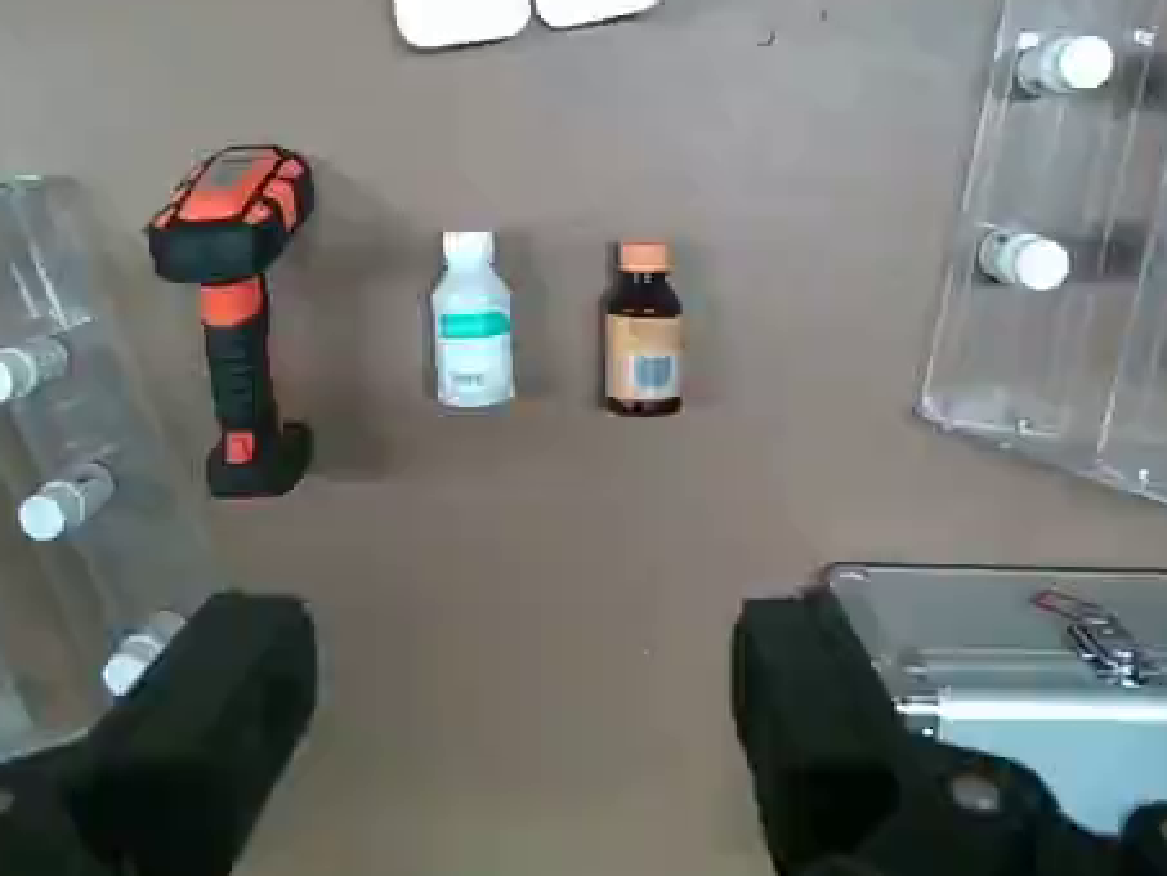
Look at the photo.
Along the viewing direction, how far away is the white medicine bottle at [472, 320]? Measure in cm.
56.1 cm
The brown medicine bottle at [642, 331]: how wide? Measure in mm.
46 mm
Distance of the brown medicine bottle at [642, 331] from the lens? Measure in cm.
56.2 cm
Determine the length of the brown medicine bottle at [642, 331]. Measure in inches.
3.9 in
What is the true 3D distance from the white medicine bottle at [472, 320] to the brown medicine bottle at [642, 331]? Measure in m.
0.096 m
